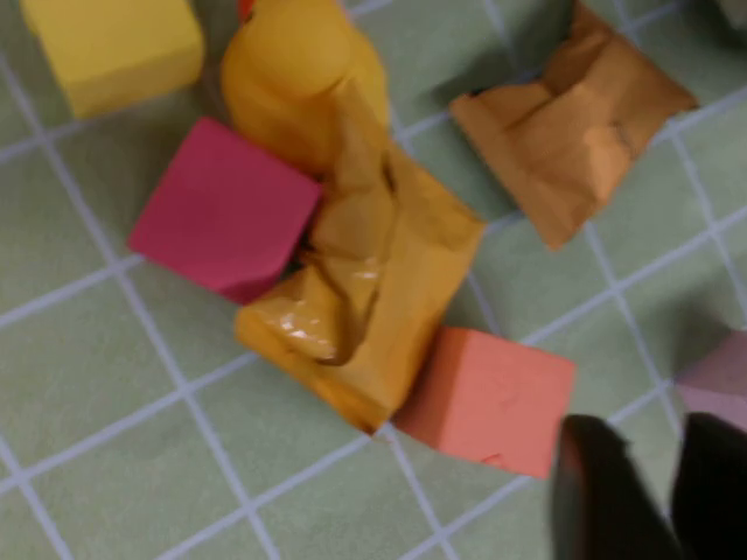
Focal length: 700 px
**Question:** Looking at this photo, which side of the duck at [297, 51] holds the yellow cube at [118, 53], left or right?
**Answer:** Left

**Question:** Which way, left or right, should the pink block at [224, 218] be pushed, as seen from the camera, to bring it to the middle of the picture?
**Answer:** Right

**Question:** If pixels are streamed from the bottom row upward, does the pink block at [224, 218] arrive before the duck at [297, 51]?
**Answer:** Yes

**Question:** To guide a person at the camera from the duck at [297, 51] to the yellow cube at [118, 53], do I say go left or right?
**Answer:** Left

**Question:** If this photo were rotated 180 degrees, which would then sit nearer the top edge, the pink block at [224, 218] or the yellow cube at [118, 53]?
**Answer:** The pink block

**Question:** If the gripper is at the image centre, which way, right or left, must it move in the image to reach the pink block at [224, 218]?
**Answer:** Left

